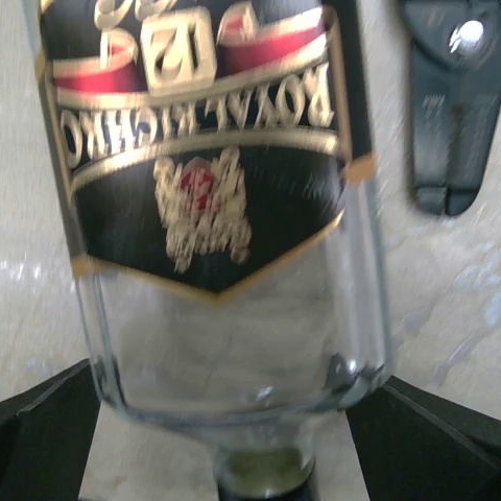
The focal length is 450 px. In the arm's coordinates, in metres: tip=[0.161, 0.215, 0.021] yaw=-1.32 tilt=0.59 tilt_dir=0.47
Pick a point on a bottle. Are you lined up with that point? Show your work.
Bottle: at (203, 93)
Where the gripper would land: (227, 351)
Error right in the image: about 0.006 m, ignoring height (the point only appears left of the landing spot because of the viewpoint)
Error up in the image: about 0.075 m
Image right, in the arm's axes = (cos(yaw), sin(yaw)) = (cos(-1.32), sin(-1.32)) = (0.248, -0.969)
Image up, in the arm's axes = (-sin(yaw), cos(yaw)) = (0.969, 0.248)
Move = error right * image right + error up * image up = 0.006 * (0.248, -0.969) + 0.075 * (0.969, 0.248) = (0.074, 0.013) m
New position = tip + move = (0.161, 0.215) + (0.074, 0.013) = (0.235, 0.228) m
Length of the move = sqrt(0.074^2 + 0.013^2) = 0.075 m
Lined up (within 0.02 m)? 0.075 >= 0.02, so no
